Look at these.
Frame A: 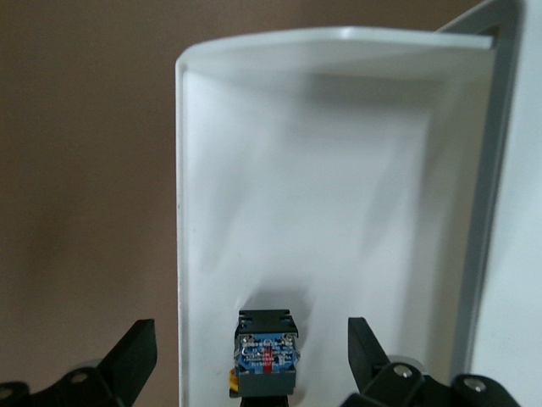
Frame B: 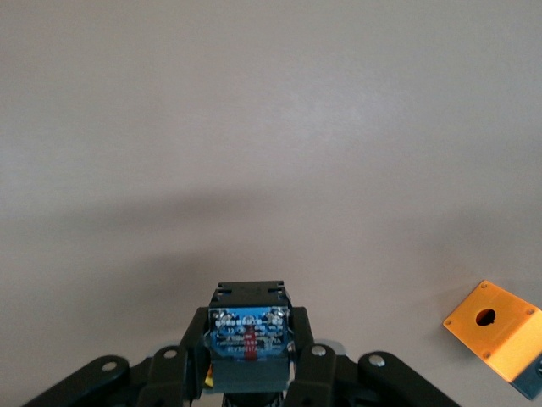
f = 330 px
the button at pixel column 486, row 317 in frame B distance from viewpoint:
0.34 m
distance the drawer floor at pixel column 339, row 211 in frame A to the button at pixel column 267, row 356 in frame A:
0.10 m
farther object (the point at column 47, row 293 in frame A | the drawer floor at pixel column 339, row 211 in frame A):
the point at column 47, row 293 in frame A
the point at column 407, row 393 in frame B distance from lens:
0.09 m
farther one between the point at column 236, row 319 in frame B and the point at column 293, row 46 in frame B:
the point at column 293, row 46 in frame B
